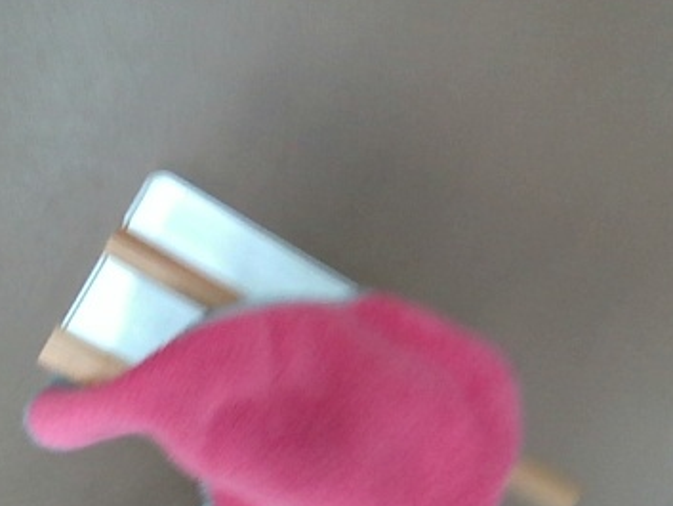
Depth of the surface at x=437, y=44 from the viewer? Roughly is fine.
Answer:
40 centimeters
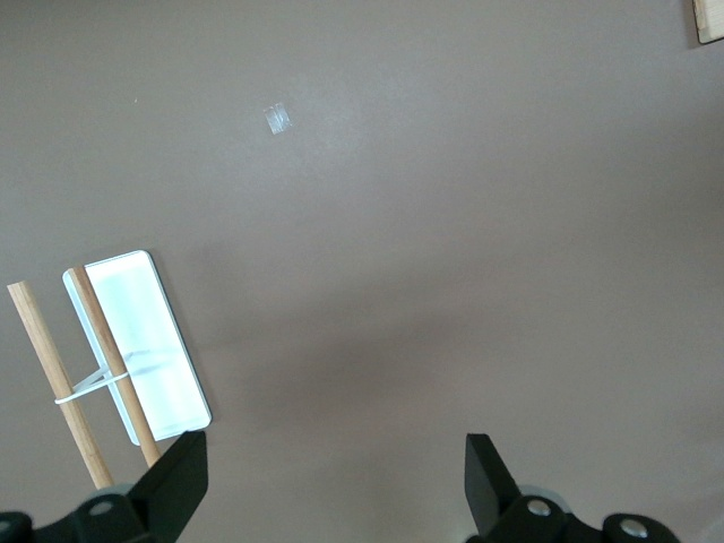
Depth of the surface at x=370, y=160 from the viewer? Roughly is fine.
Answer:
52 centimeters
